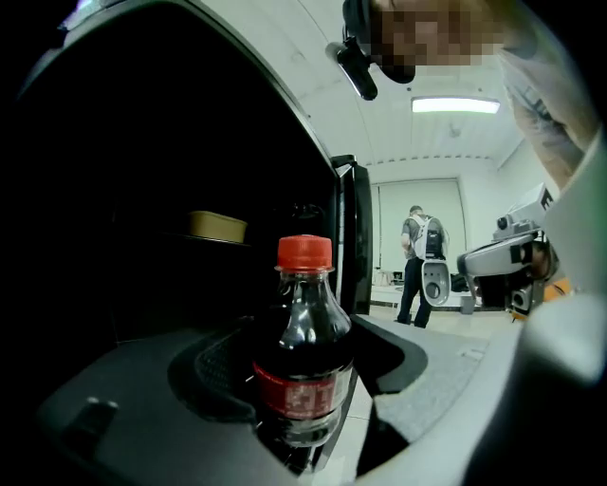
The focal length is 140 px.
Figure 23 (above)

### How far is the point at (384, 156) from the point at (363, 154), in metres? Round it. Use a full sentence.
The distance separating the point at (384, 156) and the point at (363, 154) is roughly 0.4 m.

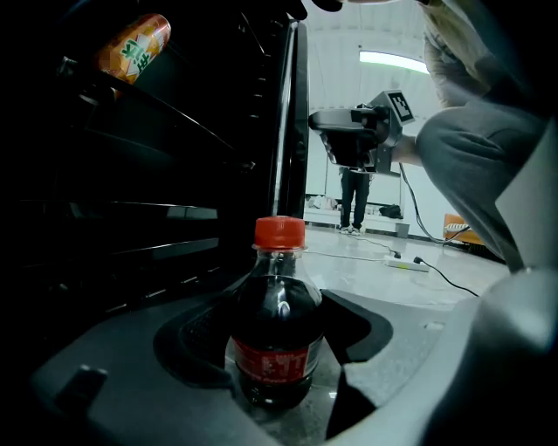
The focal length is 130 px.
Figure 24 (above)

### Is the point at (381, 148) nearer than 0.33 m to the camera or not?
Yes

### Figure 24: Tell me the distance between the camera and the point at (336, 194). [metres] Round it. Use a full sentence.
The camera is separated from the point at (336, 194) by 3.0 m.

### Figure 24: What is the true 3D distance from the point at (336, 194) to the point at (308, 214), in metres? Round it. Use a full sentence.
From the point at (336, 194) to the point at (308, 214) it is 0.9 m.

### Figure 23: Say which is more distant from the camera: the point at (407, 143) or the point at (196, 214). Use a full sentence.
Measured from the camera, the farther of the point at (407, 143) and the point at (196, 214) is the point at (407, 143).

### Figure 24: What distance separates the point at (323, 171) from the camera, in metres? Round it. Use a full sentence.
The distance between the lens and the point at (323, 171) is 3.1 m.

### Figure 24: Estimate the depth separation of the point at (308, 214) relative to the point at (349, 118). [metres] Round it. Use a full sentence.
The depth of the point at (308, 214) exceeds that of the point at (349, 118) by 2.8 m.

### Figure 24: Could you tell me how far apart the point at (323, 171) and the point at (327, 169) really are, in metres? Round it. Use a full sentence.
The real-world distance between the point at (323, 171) and the point at (327, 169) is approximately 0.1 m.

